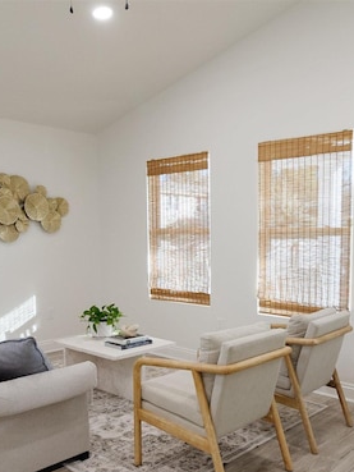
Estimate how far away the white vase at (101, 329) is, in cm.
393.0
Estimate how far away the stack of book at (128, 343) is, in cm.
367.6
